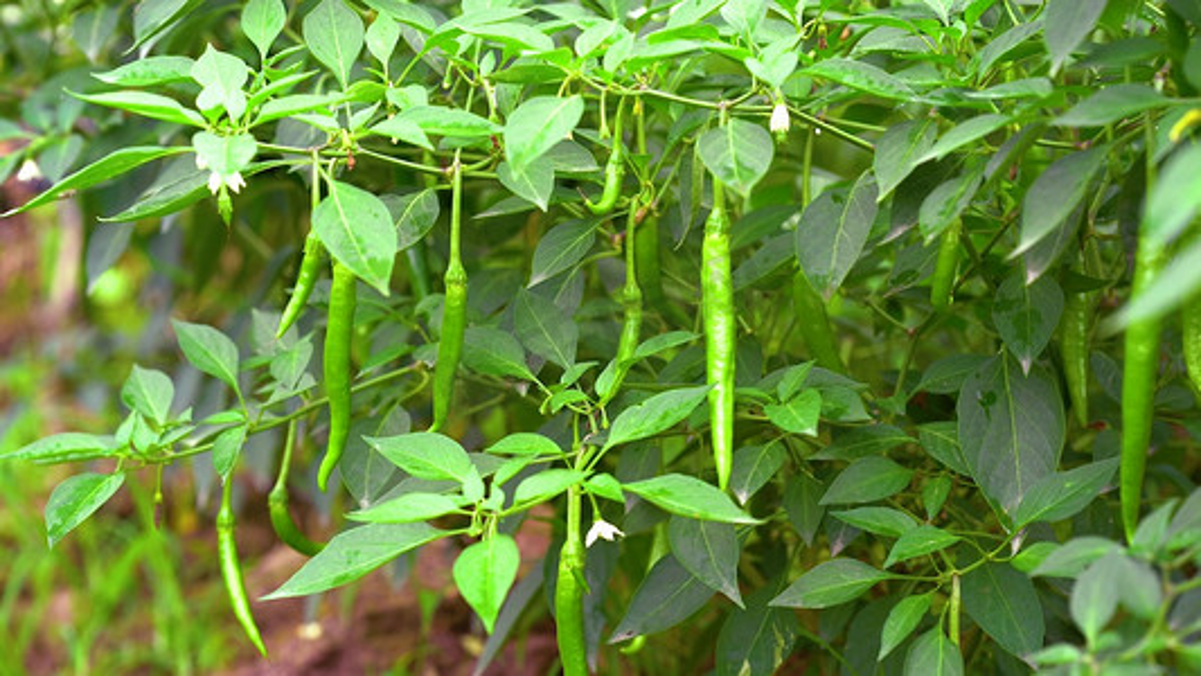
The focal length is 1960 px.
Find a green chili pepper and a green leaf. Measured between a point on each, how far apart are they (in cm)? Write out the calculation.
Green chili pepper: at (719, 332), depth ≈ 70.4 cm
Green leaf: at (354, 557), depth ≈ 65.4 cm
Offset across the image ≈ 14.6 cm
Depth offset = 70.4 - 65.4 = 5.0 cm
Distance = √(offset across the image² + depth offset²) = √(14.6² + 5.0²) = 15.4 cm
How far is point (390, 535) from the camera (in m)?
0.66
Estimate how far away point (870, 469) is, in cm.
76.2
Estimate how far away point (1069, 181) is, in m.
0.62
